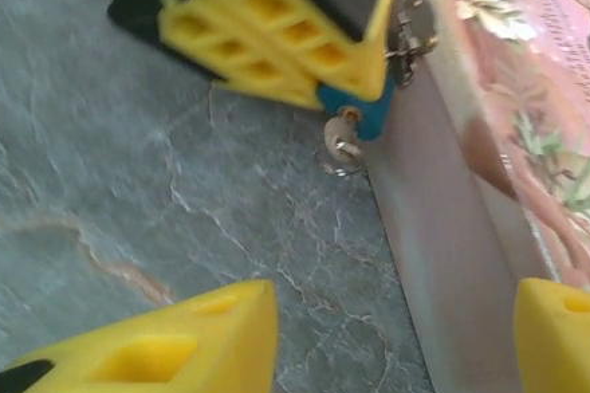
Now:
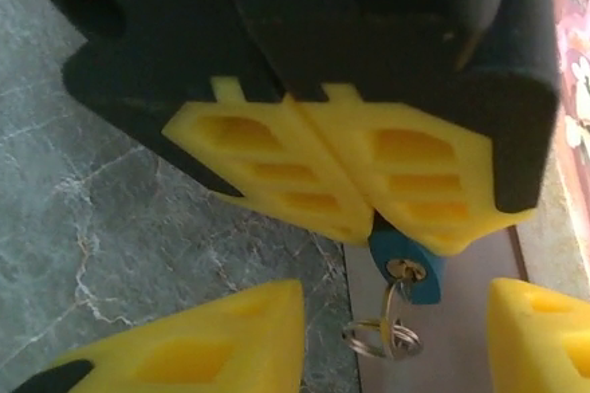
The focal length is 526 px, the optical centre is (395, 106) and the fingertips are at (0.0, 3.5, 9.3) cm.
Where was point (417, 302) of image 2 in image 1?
[364, 137]
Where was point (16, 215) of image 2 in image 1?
[128, 156]
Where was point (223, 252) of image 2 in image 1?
[265, 167]
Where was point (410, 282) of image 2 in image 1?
[354, 122]
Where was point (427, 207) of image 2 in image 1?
[320, 53]
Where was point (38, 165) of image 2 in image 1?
[135, 126]
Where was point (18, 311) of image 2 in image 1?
[140, 208]
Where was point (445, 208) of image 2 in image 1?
[330, 51]
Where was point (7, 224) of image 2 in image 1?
[124, 160]
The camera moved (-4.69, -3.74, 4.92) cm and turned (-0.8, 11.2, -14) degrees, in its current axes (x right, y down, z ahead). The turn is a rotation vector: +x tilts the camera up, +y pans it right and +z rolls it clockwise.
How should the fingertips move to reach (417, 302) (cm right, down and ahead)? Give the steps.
Match in image 1: (364, 137)
Lens distortion: small
Corrected for the turn = (364, 137) rotated by (0.8, -11.2, 14) degrees = (253, 109)
Parallax in y = 109 - 302 = -193 px
Pixels from centre = 109 - 106 = 3 px
Depth = (focal length * move down - pixels from centre * move ahead) / parallax = (526 * (-3.74) - 3 * 4.92) / (-193) = (-1967.24 - 14.76) / (-193) = -1982 / (-193) = 10.3 cm
Right of the camera = (x - centre x) * depth / focal length = (417 - 395) * 10.3 / 526 = 0.4 cm
Down from the camera = (y - centre y) * depth / focal length = (302 - 106) * 10.3 / 526 = 3.8 cm
From the fingertips = (right, down, depth) - fingertips = (0.4, 3.8, 10.3) - (0.0, 3.5, 9.3) = (0.4, 0.3, 1.0) cm
Would the fingertips close on that exact spot? maybe
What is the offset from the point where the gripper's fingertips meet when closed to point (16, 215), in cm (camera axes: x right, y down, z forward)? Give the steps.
Match in image 1: (128, 156)
Lens distortion: small
Corrected for the turn = (128, 156) rotated by (0.8, -11.2, 14) degrees = (-21, 66)
Parallax in y = 66 - 215 = -149 px
Pixels from centre = 66 - 106 = -40 px
Depth = (focal length * move down - pixels from centre * move ahead) / parallax = (526 * (-3.74) - (-40) * 4.92) / (-149) = (-1967.24 - (-196.8)) / (-149) = -1770.44 / (-149) = 11.9 cm
Right of the camera = (x - centre x) * depth / focal length = (16 - 395) * 11.9 / 526 = -8.6 cm
Down from the camera = (y - centre y) * depth / focal length = (215 - 106) * 11.9 / 526 = 2.5 cm
From the fingertips = (right, down, depth) - fingertips = (-8.6, 2.5, 11.9) - (0.0, 3.5, 9.3) = (-8.6, -1.0, 2.6) cm
Would the fingertips close on that exact spot? no
